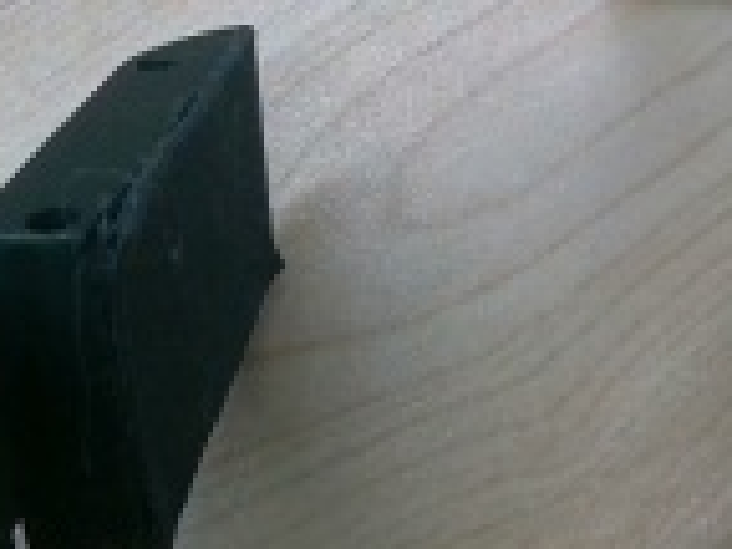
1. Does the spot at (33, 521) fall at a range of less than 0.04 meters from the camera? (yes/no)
No
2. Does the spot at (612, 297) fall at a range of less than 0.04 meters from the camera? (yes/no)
No
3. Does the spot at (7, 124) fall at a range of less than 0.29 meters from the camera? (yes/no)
Yes
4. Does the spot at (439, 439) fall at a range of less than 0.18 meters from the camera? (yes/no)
Yes
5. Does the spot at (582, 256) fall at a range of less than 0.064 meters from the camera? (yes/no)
No
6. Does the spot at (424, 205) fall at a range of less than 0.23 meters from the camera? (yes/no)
Yes
